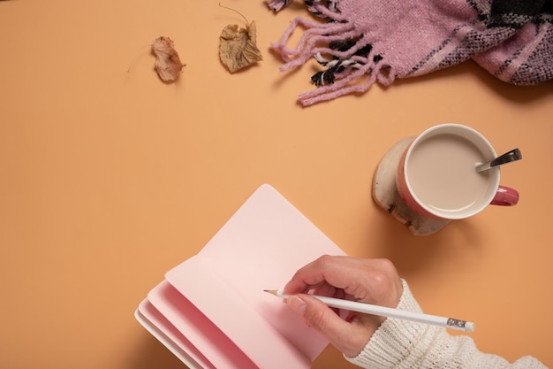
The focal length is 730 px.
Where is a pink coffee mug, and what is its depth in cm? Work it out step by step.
Position in the image: (450, 174)
Edge pixels: (400, 161), (518, 192)
Size in pixels = sqrt((518 - 400)^2 + (192 - 161)^2) = 122 px
Actual size ≈ 11.6 cm
Depth = focal length * actual size / size in pixels = 730 * 11.6 / 122 = 69.4 cm
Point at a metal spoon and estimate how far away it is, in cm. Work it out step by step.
Position in the image: (500, 160)
Edge pixels: (476, 169), (520, 153)
Size in pixels = sqrt((520 - 476)^2 + (169 - 153)^2) = 47 px
Actual size ≈ 4.2 cm
Depth = focal length * actual size / size in pixels = 730 * 4.2 / 47 = 65.2 cm
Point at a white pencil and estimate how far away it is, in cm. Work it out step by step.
Position in the image: (387, 312)
Edge pixels: (265, 289), (473, 326)
Size in pixels = sqrt((473 - 265)^2 + (326 - 289)^2) = 211 px
Actual size ≈ 17.3 cm
Depth = focal length * actual size / size in pixels = 730 * 17.3 / 211 = 59.9 cm
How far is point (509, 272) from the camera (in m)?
0.758
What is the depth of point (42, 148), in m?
0.776
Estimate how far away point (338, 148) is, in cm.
76.5
